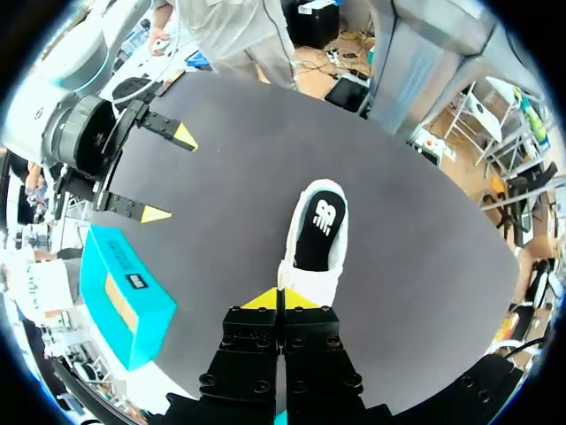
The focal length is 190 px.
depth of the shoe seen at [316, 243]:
12.2 in
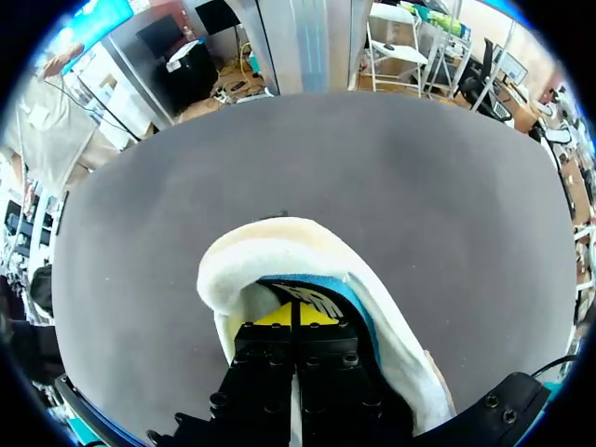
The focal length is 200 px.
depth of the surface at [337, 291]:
3.0 in
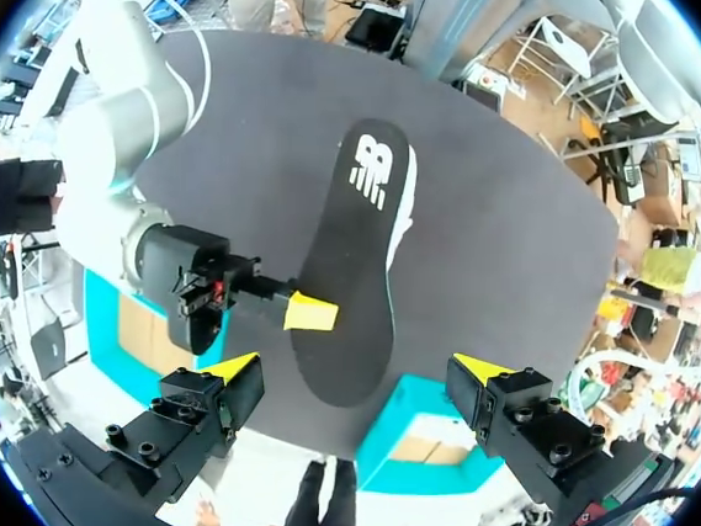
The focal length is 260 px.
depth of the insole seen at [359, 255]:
7.8 in
